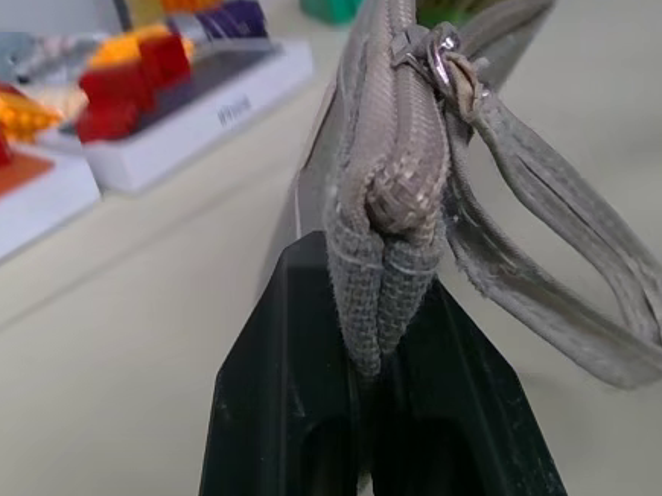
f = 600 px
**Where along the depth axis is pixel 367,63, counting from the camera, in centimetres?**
8.4 cm

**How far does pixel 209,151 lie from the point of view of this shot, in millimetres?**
361 mm

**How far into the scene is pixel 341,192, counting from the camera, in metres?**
0.064 m

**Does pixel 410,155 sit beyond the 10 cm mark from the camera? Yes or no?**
No

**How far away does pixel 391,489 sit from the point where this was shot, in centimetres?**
6.7 cm

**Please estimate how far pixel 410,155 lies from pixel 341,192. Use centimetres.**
0.9 cm

